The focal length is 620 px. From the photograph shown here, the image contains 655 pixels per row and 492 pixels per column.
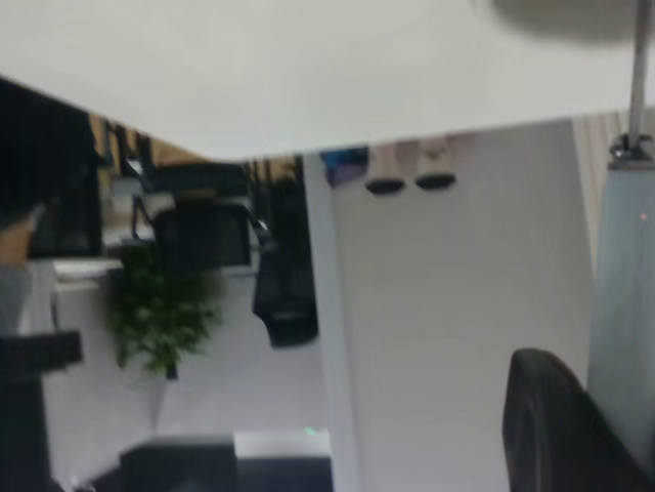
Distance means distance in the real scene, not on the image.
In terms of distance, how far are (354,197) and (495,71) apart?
3.081 feet

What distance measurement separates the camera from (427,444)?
131.4 centimetres

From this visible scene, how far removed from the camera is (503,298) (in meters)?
1.278

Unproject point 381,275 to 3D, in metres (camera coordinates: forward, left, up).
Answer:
(1.330, -0.100, -0.046)

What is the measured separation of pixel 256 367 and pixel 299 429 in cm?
39.1

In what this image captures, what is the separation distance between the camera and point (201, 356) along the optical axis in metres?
3.347

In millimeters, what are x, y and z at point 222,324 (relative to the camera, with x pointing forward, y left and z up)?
(3322, 592, -375)

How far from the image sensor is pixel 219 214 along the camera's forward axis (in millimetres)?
2298

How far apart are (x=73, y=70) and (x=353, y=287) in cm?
103.6

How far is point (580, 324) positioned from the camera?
1.246 m

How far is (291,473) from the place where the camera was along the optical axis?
310.3cm

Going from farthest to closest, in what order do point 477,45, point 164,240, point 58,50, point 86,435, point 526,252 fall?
point 86,435 → point 164,240 → point 526,252 → point 477,45 → point 58,50

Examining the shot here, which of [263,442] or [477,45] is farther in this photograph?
[263,442]

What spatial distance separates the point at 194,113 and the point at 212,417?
10.187ft

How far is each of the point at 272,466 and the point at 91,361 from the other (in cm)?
103.8

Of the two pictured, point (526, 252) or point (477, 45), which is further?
point (526, 252)

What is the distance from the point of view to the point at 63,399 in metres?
3.030

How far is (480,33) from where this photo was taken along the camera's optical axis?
13.53 inches

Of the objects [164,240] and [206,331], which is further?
[206,331]

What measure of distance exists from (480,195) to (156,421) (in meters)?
2.644

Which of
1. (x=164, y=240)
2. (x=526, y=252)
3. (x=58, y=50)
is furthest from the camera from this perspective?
(x=164, y=240)

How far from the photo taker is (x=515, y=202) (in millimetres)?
1268

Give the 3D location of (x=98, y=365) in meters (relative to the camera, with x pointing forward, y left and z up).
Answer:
(3.161, 1.178, -0.560)
